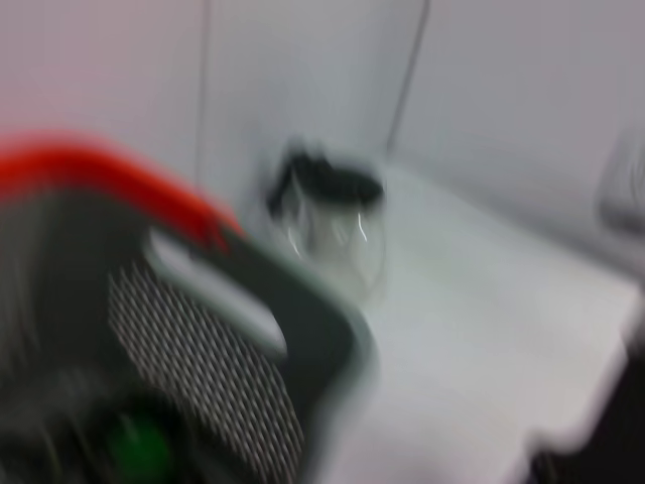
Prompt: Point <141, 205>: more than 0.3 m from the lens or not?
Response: yes

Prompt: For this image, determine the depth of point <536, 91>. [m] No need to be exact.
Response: around 0.75 m

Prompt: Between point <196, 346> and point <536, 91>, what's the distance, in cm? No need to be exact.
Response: around 54 cm

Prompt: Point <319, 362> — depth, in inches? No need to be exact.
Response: around 14 in

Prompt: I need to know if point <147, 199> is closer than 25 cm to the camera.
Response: no

